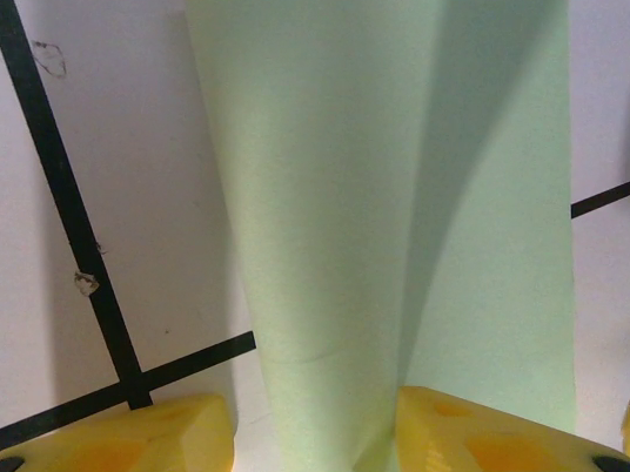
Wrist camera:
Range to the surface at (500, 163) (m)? 0.111 metres.
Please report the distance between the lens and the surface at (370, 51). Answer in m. 0.091 metres.
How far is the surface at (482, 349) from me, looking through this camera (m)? 0.117 metres.
